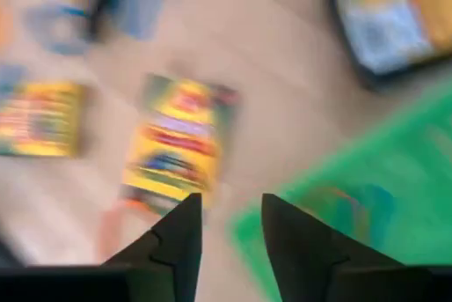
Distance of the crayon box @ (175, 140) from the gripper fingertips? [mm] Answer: 136 mm.
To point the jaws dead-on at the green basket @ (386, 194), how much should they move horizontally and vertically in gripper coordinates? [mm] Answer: 115 mm right, then 39 mm down.
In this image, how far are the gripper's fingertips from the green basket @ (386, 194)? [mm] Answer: 146 mm.
